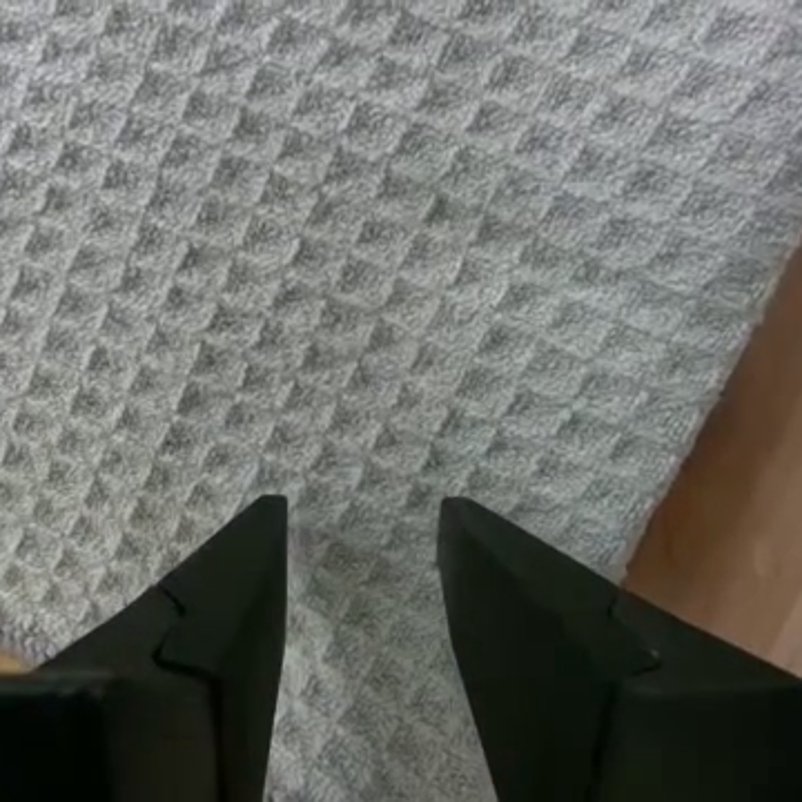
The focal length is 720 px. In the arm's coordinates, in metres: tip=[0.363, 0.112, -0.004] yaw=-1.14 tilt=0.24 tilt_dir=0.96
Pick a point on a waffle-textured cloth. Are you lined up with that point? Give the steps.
Waffle-textured cloth: pixel (74, 268)
Spot straight below the gripper: (376, 532)
Gap right in the picture ≈ -0.041 m
Gap up in the picture ≈ 0.038 m
Picture right, in the arm's axes = (cos(yaw), sin(yaw)) = (cos(-1.14), sin(-1.14)) = (0.418, -0.909)
Picture up, in the arm's axes = (-sin(yaw), cos(yaw)) = (0.909, 0.418)
Move = gap right · picture right + gap up · picture up = -0.041 · (0.418, -0.909) + 0.038 · (0.909, 0.418) = (0.017, 0.053) m
New position = tip + move = (0.363, 0.112) + (0.017, 0.053) = (0.380, 0.165) m
Distance to move = √(0.017² + 0.053²) = 0.056 m
Lined up (within 0.02 m)? 0.056 ≥ 0.02, so no
